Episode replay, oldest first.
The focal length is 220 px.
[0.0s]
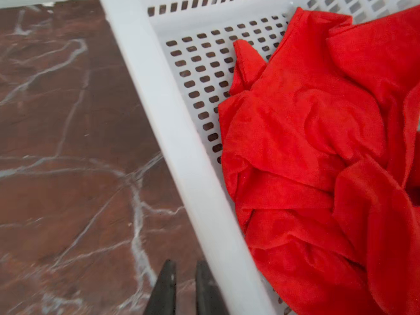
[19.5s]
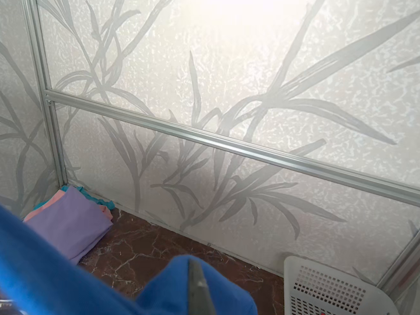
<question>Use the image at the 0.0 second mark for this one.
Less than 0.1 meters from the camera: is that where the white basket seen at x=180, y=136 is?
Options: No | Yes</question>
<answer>Yes</answer>
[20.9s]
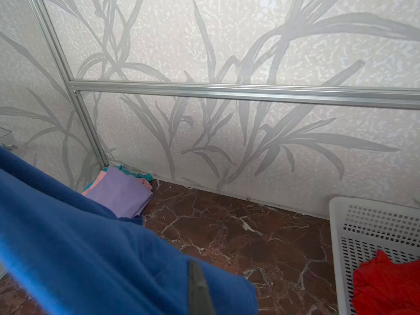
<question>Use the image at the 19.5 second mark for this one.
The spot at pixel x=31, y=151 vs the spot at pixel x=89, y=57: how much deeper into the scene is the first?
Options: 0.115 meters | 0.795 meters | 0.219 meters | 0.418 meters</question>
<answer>0.115 meters</answer>
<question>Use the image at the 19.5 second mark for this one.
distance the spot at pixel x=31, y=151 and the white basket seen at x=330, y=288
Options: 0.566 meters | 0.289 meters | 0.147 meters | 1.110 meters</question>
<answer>1.110 meters</answer>
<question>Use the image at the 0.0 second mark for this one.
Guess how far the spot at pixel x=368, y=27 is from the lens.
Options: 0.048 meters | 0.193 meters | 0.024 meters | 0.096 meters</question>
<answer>0.193 meters</answer>
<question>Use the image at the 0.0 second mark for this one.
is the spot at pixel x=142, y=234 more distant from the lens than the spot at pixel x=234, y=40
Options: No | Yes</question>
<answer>No</answer>
